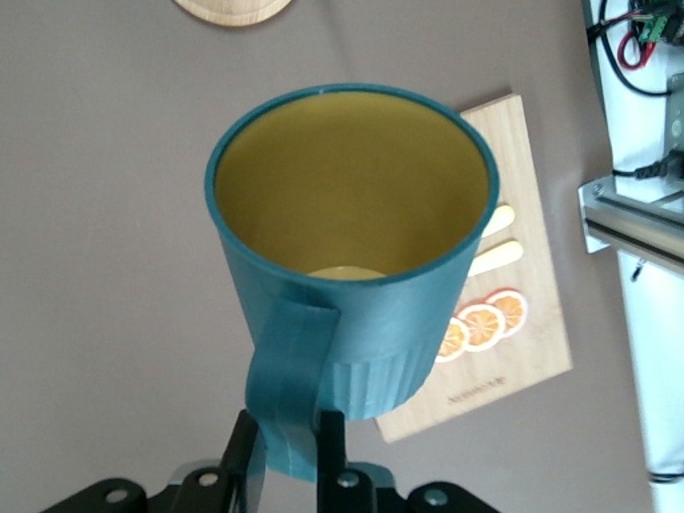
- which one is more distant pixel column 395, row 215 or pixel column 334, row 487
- Pixel column 395, row 215
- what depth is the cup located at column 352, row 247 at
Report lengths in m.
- 0.217 m
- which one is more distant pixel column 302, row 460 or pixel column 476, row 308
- Pixel column 476, row 308
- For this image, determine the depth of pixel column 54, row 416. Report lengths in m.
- 0.525 m
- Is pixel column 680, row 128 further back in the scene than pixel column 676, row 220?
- Yes
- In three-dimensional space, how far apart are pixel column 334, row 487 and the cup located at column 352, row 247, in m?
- 0.117 m
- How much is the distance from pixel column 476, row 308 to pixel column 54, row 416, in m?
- 0.461 m
